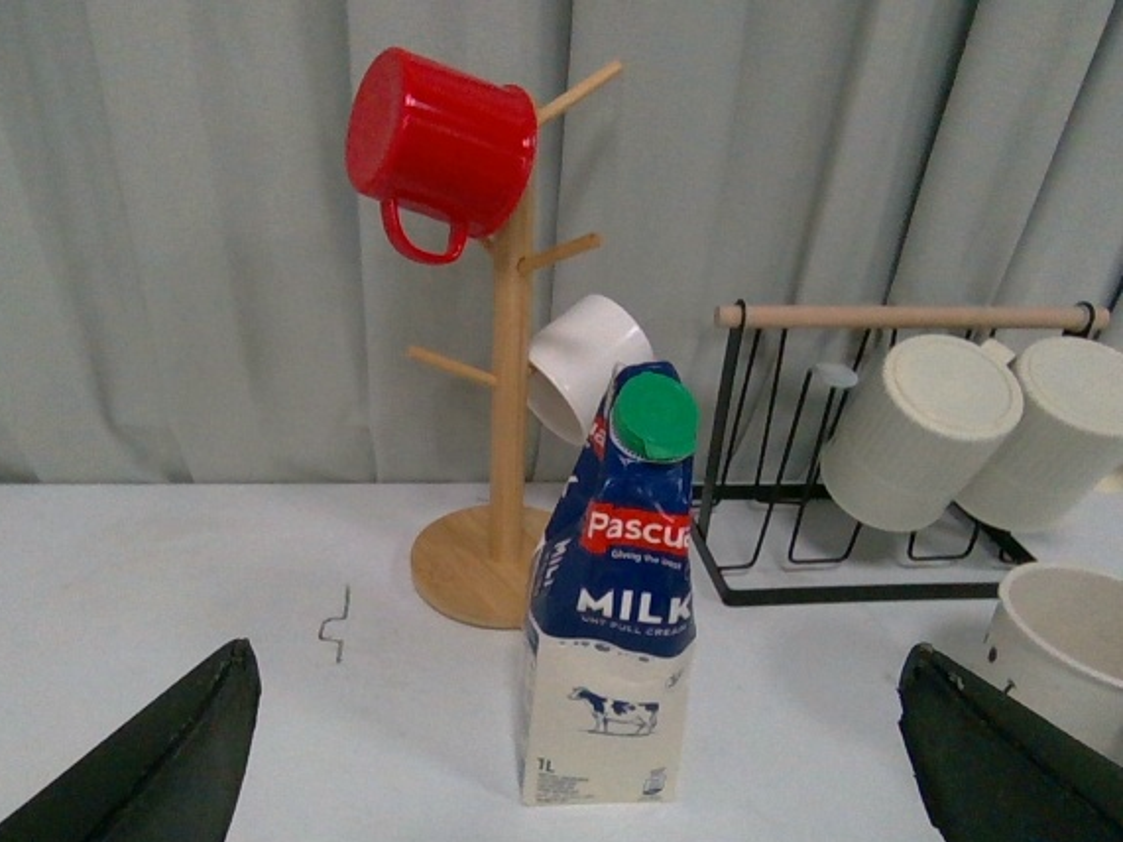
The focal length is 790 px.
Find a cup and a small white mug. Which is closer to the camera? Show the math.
Cup: pixel (439, 138), depth ≈ 34.3 cm
Small white mug: pixel (923, 421), depth ≈ 41.3 cm
Comparison: 34.3 < 41.3
Answer: cup
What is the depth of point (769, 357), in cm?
54.0
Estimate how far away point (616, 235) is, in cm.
49.8
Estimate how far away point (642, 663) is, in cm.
31.2
